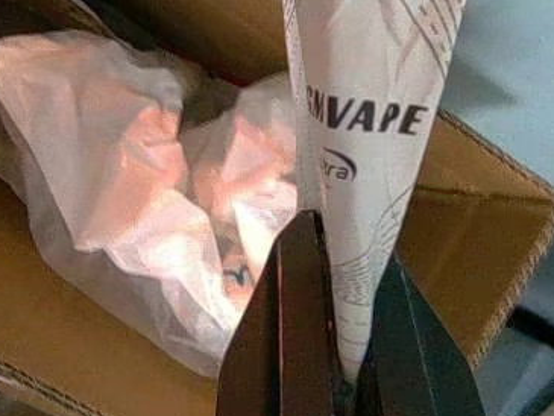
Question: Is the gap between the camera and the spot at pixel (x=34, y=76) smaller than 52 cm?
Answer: yep

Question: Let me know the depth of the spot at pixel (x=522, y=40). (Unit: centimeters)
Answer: 34.0

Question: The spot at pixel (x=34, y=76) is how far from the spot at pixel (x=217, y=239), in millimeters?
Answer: 116

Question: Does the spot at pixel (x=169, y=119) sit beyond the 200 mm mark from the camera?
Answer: yep

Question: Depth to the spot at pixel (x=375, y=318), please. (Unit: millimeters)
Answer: 75

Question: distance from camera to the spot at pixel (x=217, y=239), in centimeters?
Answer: 28.2

